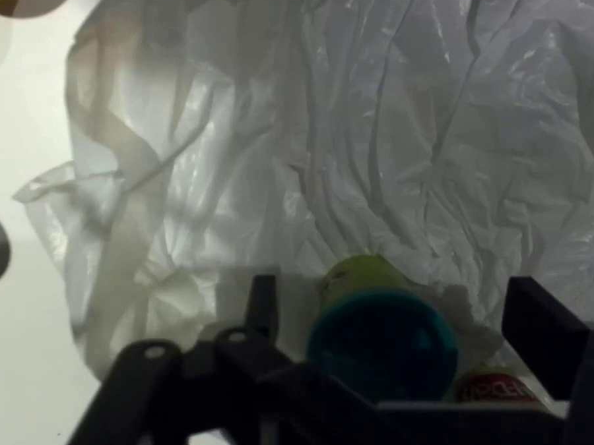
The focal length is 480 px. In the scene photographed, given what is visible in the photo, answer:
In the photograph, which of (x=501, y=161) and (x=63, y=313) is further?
(x=63, y=313)

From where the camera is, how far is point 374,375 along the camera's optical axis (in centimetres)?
15.2

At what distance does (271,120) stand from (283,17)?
0.038 m

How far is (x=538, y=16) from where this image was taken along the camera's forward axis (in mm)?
172

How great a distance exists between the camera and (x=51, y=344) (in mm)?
224

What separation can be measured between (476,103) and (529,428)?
12.9 centimetres

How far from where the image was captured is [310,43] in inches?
7.14

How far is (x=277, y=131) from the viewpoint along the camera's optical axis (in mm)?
191

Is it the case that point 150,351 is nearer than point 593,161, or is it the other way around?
point 150,351

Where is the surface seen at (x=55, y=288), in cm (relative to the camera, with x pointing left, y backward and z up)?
(10.7, -21.5, -2.9)

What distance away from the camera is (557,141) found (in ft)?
0.599

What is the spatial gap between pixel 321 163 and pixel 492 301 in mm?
92

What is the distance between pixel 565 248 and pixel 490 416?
12.9cm

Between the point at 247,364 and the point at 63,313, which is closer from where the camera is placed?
the point at 247,364

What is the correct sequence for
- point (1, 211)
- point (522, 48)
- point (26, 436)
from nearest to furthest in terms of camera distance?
point (522, 48) < point (1, 211) < point (26, 436)

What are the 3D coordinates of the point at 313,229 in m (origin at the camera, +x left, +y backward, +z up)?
(-0.007, -0.198, -0.003)

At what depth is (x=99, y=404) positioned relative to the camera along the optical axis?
9.4cm

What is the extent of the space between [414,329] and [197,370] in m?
0.072

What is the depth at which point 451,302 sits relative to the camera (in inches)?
7.93

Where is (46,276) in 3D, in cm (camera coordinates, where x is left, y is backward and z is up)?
(11.0, -21.4, -2.4)

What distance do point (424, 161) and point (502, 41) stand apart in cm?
5.0

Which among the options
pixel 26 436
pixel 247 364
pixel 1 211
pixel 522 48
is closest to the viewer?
pixel 247 364

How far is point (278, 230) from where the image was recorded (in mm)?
200
